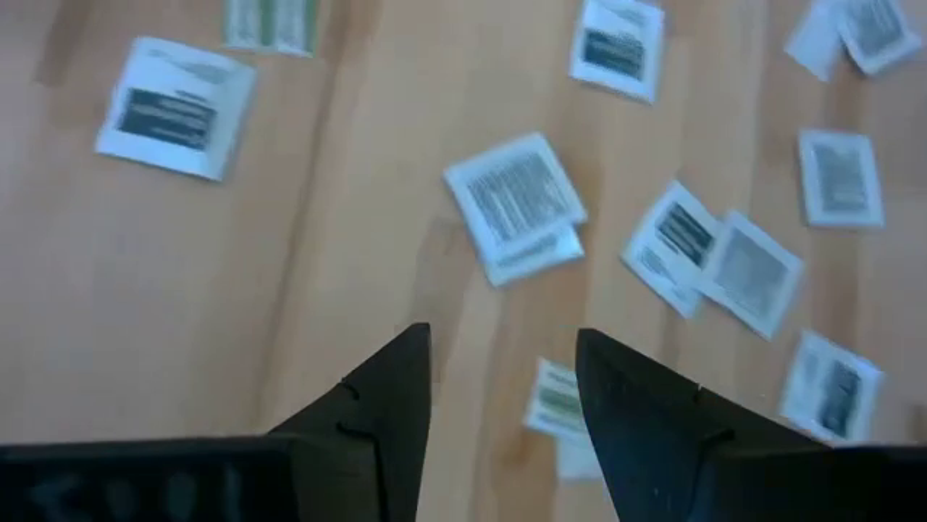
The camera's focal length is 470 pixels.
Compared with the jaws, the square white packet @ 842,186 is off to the right.
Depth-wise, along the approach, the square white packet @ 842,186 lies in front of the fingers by 18 cm.
